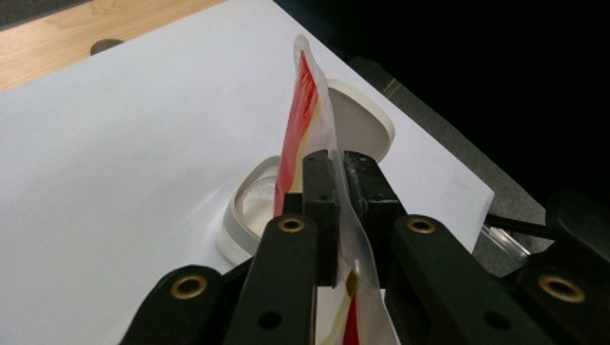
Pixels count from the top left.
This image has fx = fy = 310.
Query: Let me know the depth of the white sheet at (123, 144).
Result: around 32.0 cm
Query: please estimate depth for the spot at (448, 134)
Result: around 149.5 cm
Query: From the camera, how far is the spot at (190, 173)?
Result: around 33.2 cm
